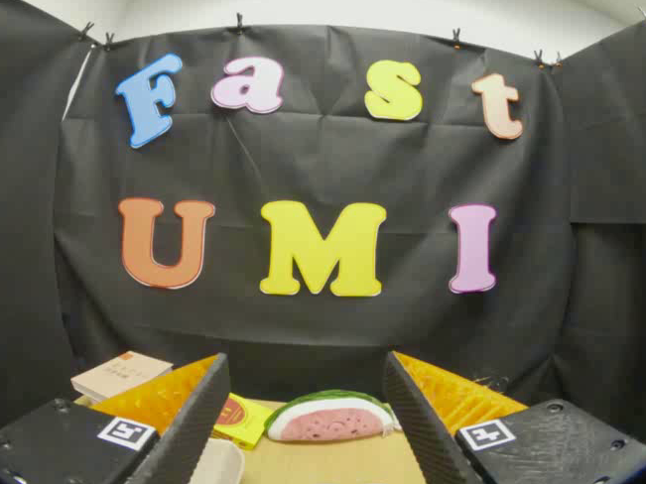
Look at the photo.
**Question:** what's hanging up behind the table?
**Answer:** a black sheet is hung up as a backdrop, held by clips along the top.

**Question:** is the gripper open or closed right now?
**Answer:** it's open, with a wide gap between the two fingers.

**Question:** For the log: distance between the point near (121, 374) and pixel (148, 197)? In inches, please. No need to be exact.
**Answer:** 24

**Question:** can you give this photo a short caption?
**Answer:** a gripper reaches toward a tabletop of items under colorful letters spelling "fast umi".

